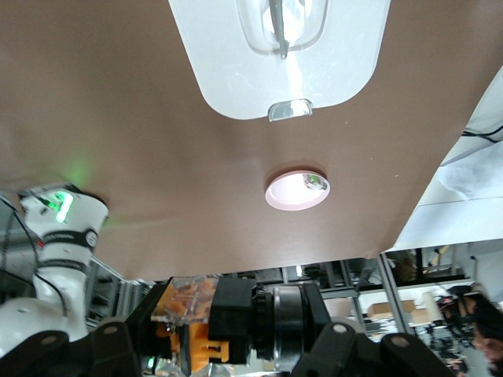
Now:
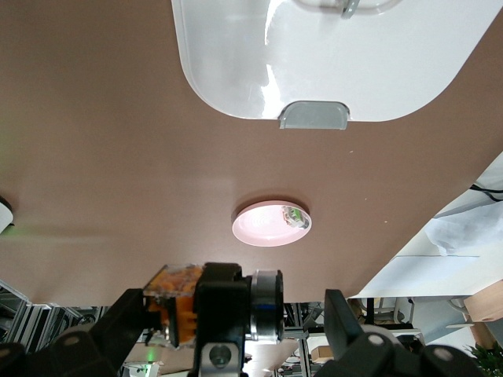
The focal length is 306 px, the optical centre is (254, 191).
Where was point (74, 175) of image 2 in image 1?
[144, 174]
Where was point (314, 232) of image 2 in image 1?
[335, 193]
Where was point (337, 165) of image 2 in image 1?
[337, 135]
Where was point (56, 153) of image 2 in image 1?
[131, 160]
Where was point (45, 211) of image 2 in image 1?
[128, 203]
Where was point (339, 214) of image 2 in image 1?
[352, 174]
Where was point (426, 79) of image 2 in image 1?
[354, 75]
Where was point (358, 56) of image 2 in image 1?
[304, 71]
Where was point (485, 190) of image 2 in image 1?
[479, 135]
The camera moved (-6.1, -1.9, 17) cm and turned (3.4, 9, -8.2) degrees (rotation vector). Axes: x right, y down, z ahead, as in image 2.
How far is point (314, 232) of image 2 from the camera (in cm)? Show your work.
Same point in image 1: (335, 193)
Lens distortion: small
With the camera's turn undone = (335, 193) rotated by (-3.4, -9, 8.2) degrees = (283, 219)
Disparity in x = 283 - 314 = -31 px
Pixels from centre = 283 - 254 = 29 px
Depth = (focal length * move right - pixels from centre * move ahead) / disparity = (306 * (-6.1) - 29 * 17) / (-31) = (-1866.6 - 493) / (-31) = -2359.6 / (-31) = 76.1 cm
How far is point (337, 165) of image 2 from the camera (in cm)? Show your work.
Same point in image 1: (337, 135)
Lens distortion: small
With the camera's turn undone = (337, 135) rotated by (-3.4, -9, 8.2) degrees = (292, 164)
Disparity in x = 292 - 337 = -45 px
Pixels from centre = 292 - 254 = 38 px
Depth = (focal length * move right - pixels from centre * move ahead) / disparity = (306 * (-6.1) - 38 * 17) / (-45) = (-1866.6 - 646) / (-45) = -2512.6 / (-45) = 55.8 cm
